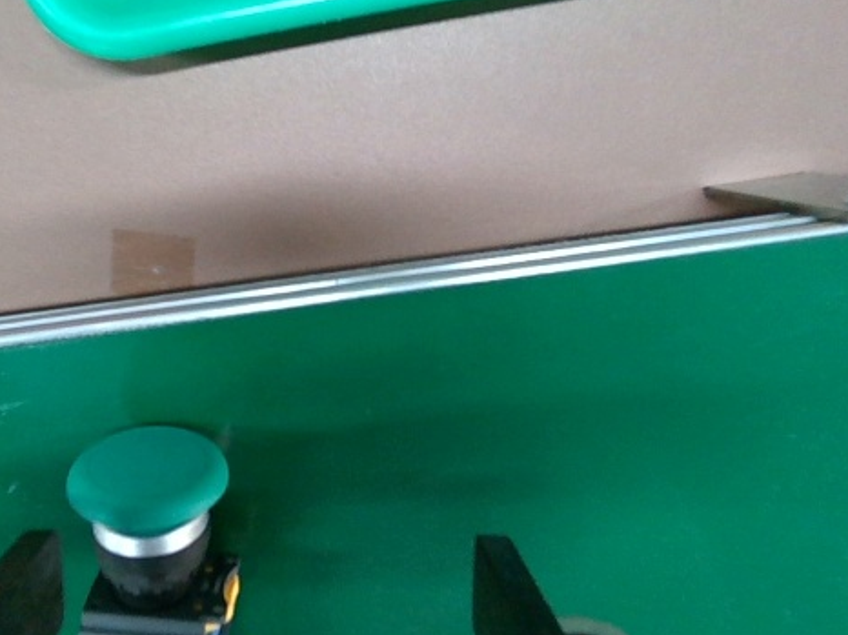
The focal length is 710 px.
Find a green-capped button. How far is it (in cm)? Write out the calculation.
Pixel: (153, 477)
Edge pixels: (72, 506), (223, 456)
Size in pixels = √((223 − 72)² + (506 − 456)²) = 159 px
Physical size ≈ 3.8 cm
Depth = focal length × physical size / size in pixels = 710 × 3.8 / 159 = 17.0 cm
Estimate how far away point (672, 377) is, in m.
0.178
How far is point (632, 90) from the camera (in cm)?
22.7
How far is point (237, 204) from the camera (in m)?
0.243
